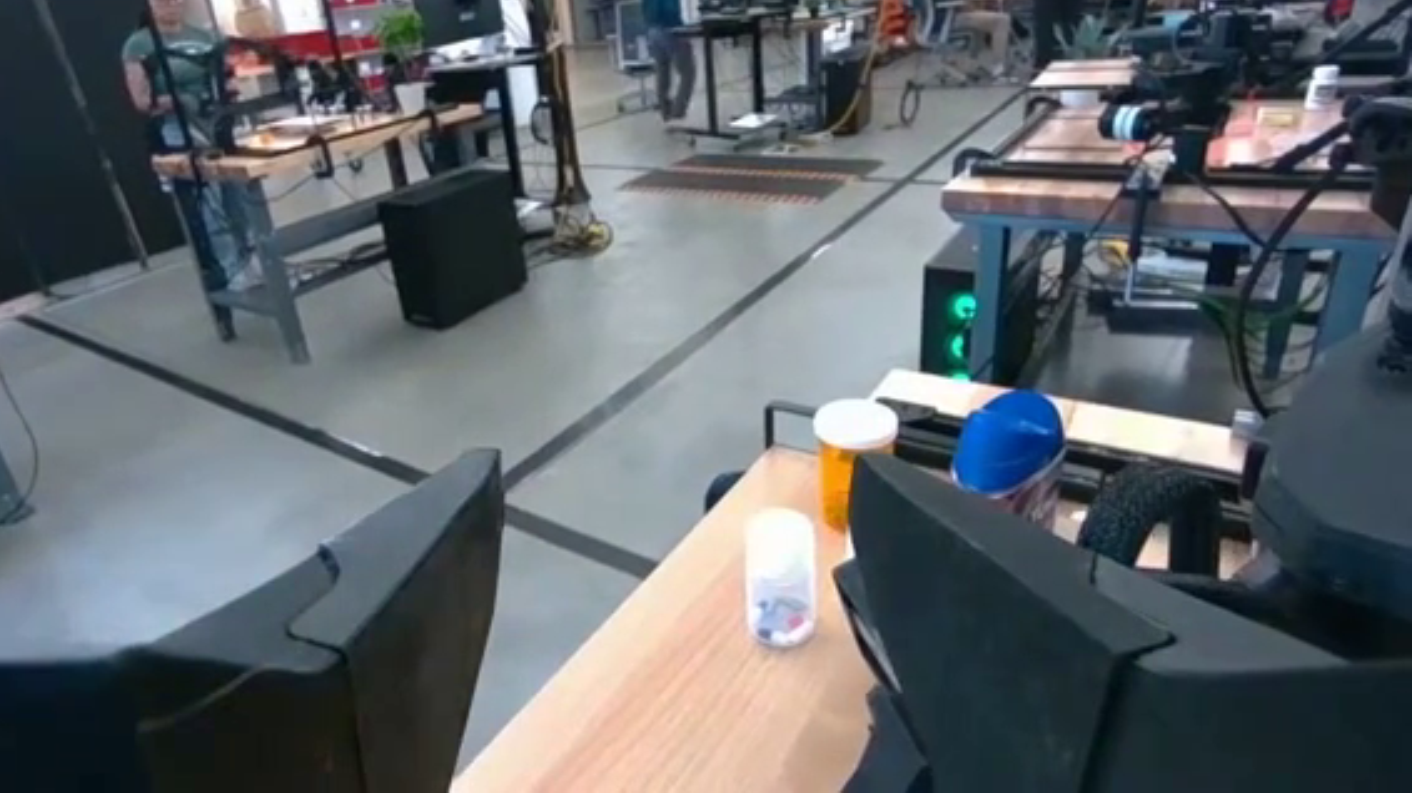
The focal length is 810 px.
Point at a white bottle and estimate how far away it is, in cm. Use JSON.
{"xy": [782, 544], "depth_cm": 38.1}
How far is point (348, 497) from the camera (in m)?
2.45
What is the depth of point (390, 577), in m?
0.07
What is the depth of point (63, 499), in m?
2.59
